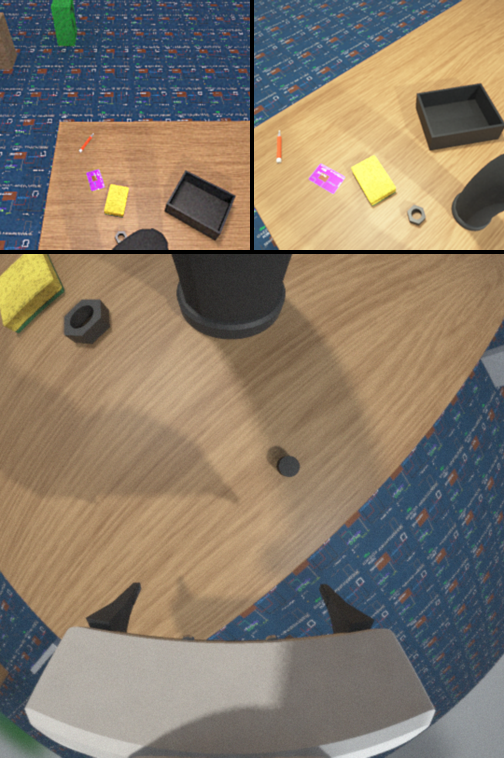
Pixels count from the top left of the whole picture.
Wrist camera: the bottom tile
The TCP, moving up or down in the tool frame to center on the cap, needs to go 5.6 centimetres up.
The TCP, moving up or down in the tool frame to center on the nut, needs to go 20.1 centimetres up.
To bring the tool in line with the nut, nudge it left.
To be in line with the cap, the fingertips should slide 4.3 centimetres to the right.
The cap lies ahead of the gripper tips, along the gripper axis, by 6.9 centimetres.
